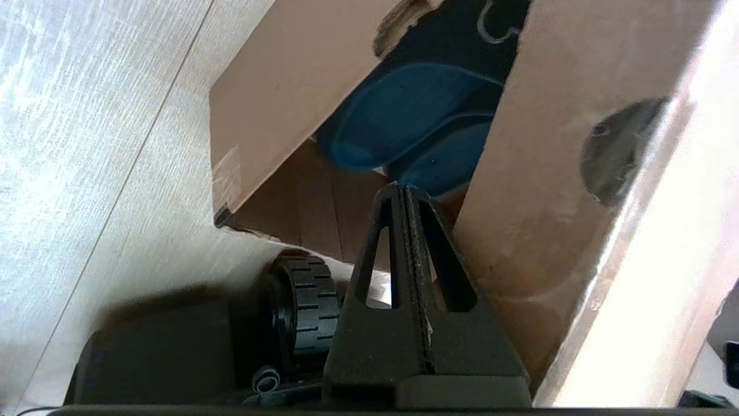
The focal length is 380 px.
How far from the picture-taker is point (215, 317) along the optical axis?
1.533ft

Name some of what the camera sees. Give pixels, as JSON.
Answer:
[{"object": "teal-blue shoes", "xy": [413, 115]}]

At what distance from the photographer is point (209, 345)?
44.0cm

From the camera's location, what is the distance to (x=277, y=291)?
17.61 inches

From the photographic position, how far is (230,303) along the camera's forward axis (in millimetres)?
520

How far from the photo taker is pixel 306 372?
1.370 ft

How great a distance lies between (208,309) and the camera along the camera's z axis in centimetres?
47.5

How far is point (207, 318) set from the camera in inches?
18.35
